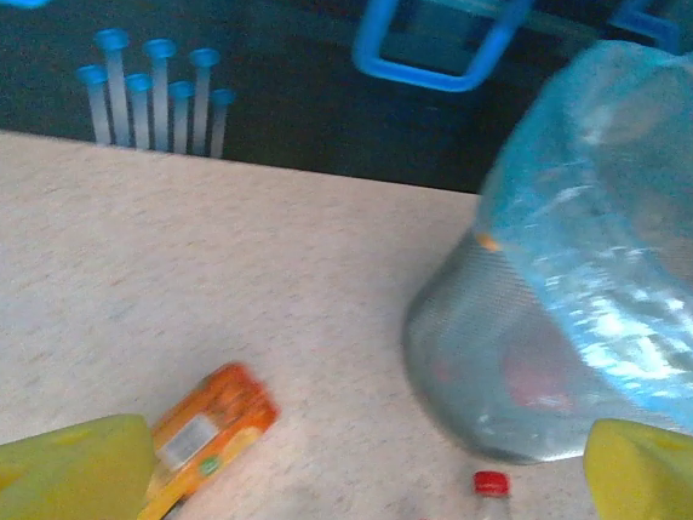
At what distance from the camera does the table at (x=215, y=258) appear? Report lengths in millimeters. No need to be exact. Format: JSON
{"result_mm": 461}

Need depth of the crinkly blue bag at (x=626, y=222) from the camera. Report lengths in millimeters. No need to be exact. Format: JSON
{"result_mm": 214}

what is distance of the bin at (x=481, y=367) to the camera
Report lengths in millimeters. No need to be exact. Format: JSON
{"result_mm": 346}

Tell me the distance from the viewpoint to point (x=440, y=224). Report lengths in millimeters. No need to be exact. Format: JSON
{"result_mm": 573}

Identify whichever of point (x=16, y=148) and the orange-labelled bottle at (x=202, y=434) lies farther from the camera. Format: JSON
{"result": "point (x=16, y=148)"}

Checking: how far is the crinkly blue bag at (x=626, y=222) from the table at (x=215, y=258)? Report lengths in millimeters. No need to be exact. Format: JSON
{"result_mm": 357}

